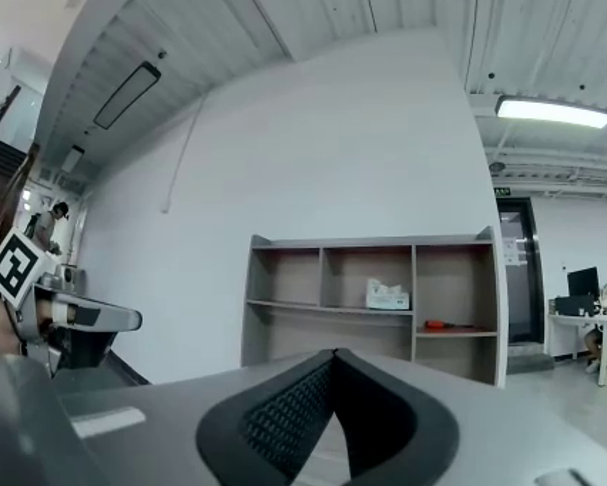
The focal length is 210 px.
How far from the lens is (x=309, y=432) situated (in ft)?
0.27

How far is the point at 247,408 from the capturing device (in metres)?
0.06

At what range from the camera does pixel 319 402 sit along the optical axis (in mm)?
88

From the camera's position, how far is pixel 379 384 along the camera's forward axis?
69 millimetres

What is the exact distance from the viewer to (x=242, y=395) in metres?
0.07

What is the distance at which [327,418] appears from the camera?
9.3 centimetres
